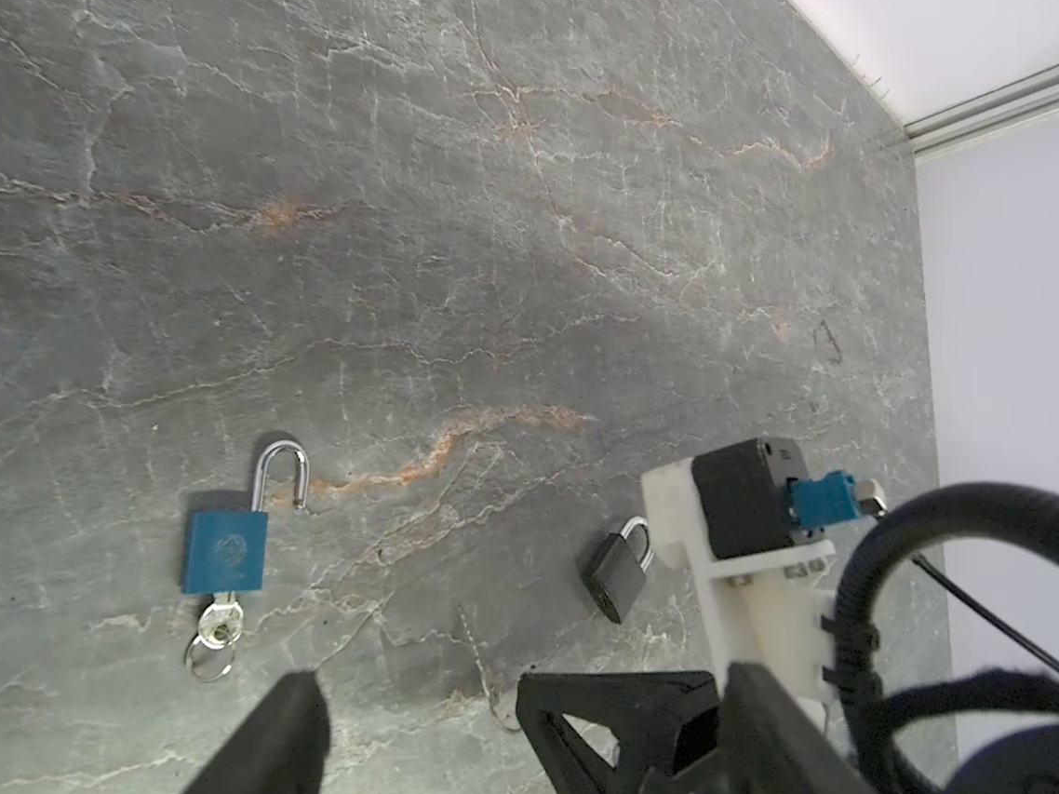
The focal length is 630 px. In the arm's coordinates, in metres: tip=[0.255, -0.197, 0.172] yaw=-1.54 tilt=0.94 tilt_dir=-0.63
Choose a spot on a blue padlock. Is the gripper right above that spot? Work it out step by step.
Blue padlock: at (224, 535)
Spot straight below the gripper: (207, 601)
Offset right in the image ≈ 0.002 m
Offset up in the image ≈ 0.020 m
Image right, in the arm's axes = (cos(yaw), sin(yaw)) = (cos(-1.54), sin(-1.54)) = (0.031, -1.000)
Image up, in the arm's axes = (-sin(yaw), cos(yaw)) = (1.000, 0.031)
Move = offset right · image right + offset up · image up = 0.002 · (0.031, -1.000) + 0.020 · (1.000, 0.031) = (0.020, -0.001) m
New position = tip + move = (0.255, -0.197) + (0.020, -0.001) = (0.275, -0.198) m
Distance to move = √(0.020² + (-0.001)²) = 0.02002 m
Lined up (within 0.02 m)? 0.02002 ≥ 0.02, so no
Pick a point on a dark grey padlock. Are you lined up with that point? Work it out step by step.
Dark grey padlock: at (615, 574)
Spot straight below the gripper: (207, 601)
Offset right in the image ≈ 0.192 m
Offset up in the image ≈ -0.003 m
Image right, in the arm's axes = (cos(yaw), sin(yaw)) = (cos(-1.54), sin(-1.54)) = (0.031, -1.000)
Image up, in the arm's axes = (-sin(yaw), cos(yaw)) = (1.000, 0.031)
Move = offset right · image right + offset up · image up = 0.192 · (0.031, -1.000) + (-0.003) · (1.000, 0.031) = (0.003, -0.192) m
New position = tip + move = (0.255, -0.197) + (0.003, -0.192) = (0.258, -0.389) m
Distance to move = √(0.003² + (-0.192)²) = 0.192 m
Lined up (within 0.02 m)? 0.192 ≥ 0.02, so no
